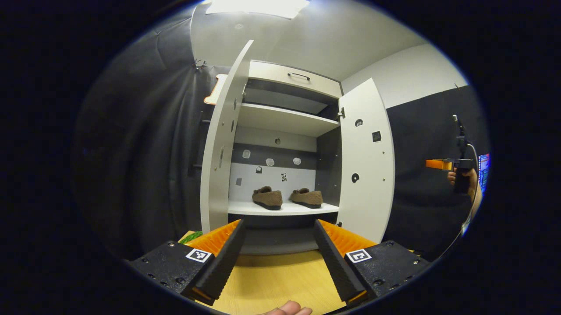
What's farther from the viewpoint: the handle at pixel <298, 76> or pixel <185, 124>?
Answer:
pixel <185, 124>
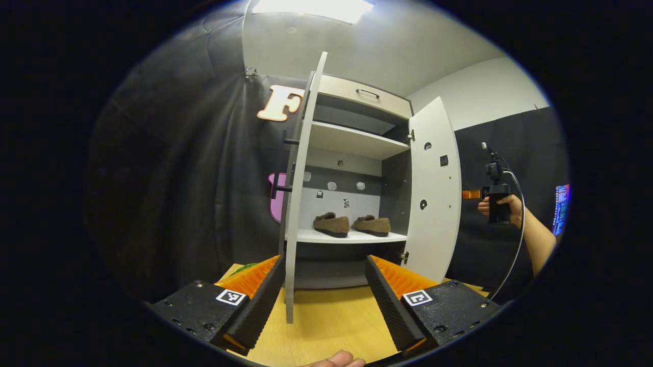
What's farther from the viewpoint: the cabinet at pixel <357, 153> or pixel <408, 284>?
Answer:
cabinet at pixel <357, 153>
